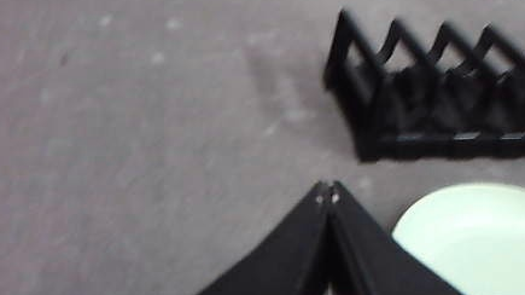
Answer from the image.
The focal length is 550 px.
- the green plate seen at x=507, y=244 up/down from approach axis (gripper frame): down 0.161 metres
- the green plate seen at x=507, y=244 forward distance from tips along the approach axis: 0.202 metres
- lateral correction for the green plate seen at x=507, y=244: right
